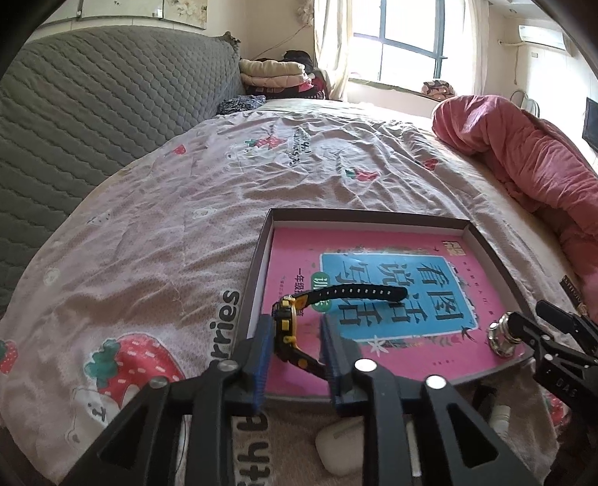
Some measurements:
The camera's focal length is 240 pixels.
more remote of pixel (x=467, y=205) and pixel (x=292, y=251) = pixel (x=467, y=205)
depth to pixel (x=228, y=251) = 27.0 centimeters
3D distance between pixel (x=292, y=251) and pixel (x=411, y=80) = 357.5 centimeters
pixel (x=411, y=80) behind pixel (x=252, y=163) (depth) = 197.5 centimeters
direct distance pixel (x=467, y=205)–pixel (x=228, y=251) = 46.9 centimeters
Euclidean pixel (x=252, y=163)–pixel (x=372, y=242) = 31.6 centimeters
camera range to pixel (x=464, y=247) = 28.4 centimeters
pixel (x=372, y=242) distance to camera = 28.9 centimeters
